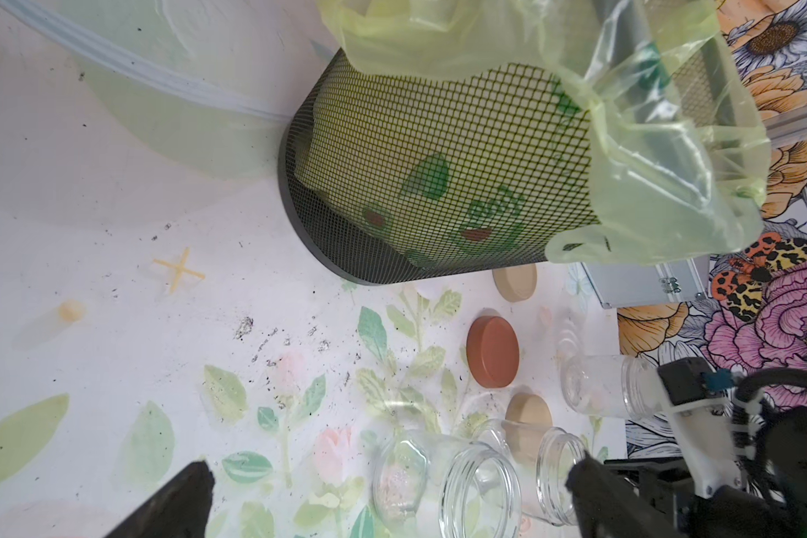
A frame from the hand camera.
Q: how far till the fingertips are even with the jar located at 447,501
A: Around 0.112 m
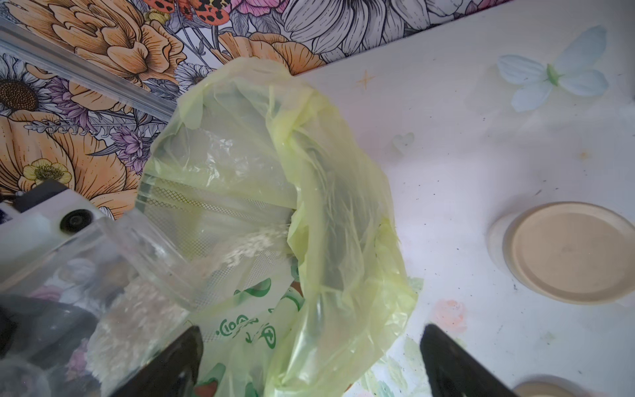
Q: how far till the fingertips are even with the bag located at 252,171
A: Around 0.177 m
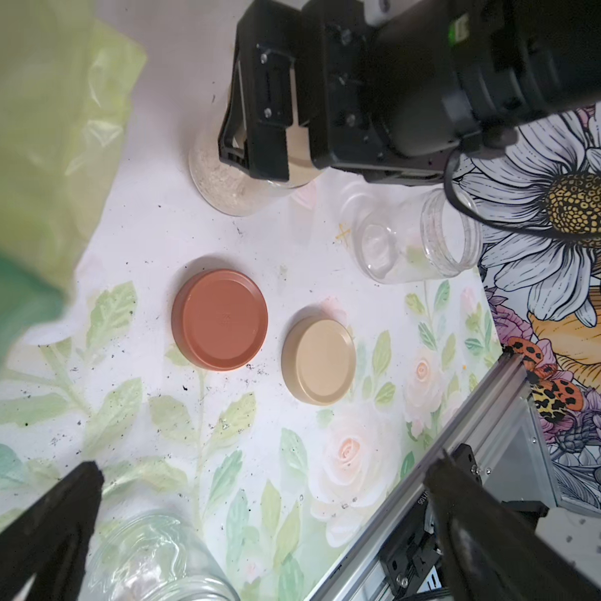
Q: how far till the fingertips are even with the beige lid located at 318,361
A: Around 0.204 m
